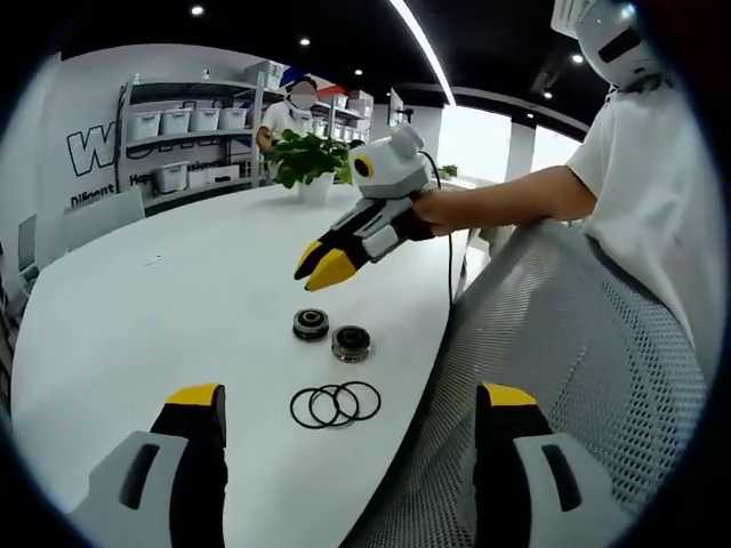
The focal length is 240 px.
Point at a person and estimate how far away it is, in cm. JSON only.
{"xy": [287, 109], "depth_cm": 135.7}
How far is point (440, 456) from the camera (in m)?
0.147
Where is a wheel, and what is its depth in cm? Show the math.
Position in the image: (311, 325)
Opposite edges: (294, 324), (328, 324)
Span in pixels = 328 - 294 = 34 px
Actual span ≈ 3.9 cm
Depth = focal length × actual span / span in pixels = 240 × 3.9 / 34 = 27.5 cm
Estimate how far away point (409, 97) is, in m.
4.470
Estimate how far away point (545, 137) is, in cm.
355.6
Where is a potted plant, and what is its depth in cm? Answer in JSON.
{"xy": [310, 160], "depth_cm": 80.7}
